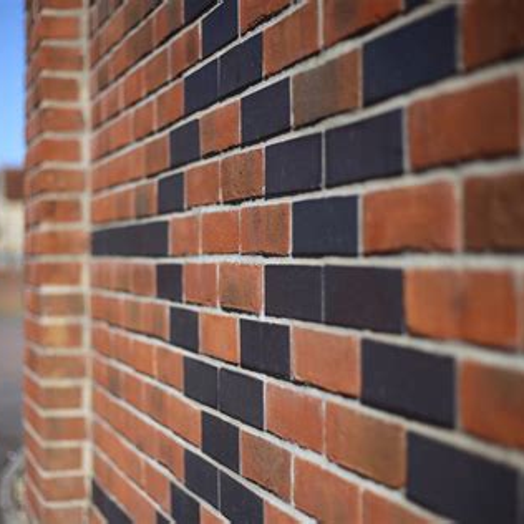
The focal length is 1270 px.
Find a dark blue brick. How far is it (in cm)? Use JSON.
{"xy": [410, 57], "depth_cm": 128.5}
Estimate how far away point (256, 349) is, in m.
1.663
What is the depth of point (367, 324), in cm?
136.3
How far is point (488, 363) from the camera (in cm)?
117.2
